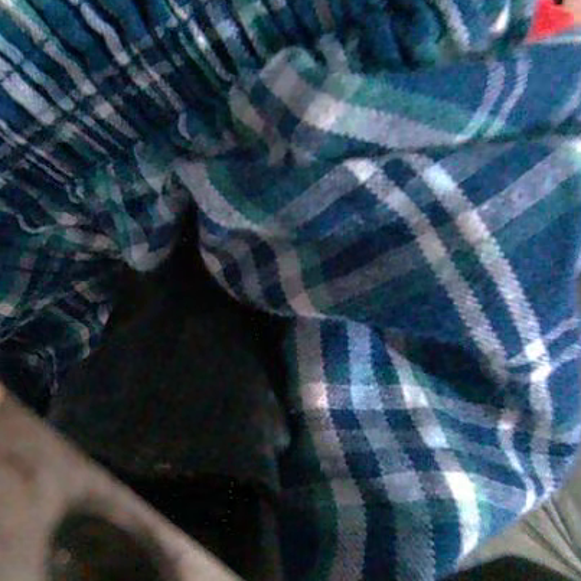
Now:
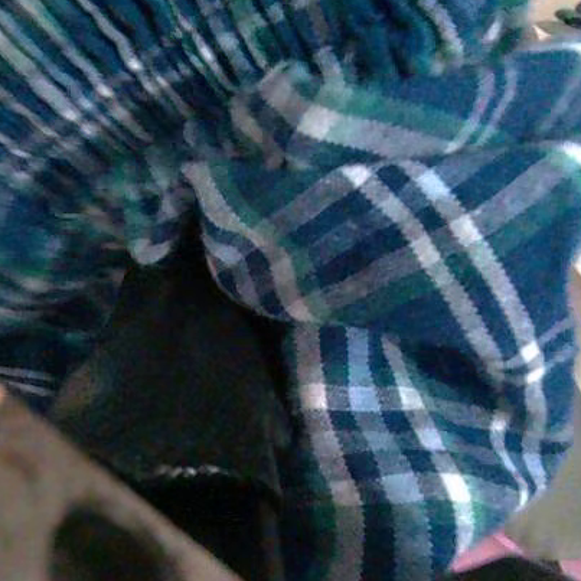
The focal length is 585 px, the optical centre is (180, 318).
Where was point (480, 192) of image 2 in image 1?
moved
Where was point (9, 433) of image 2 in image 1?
on the gripper
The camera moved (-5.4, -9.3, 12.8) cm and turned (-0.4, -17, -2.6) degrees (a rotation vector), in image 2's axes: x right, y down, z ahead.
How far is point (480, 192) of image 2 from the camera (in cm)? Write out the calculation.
In image 1: it moved, so can't triangulate
Depth ≈ 6.2 cm
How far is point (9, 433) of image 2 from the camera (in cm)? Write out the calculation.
In image 1: it moves with the camera, so can't triangulate
Depth ≈ 5.4 cm
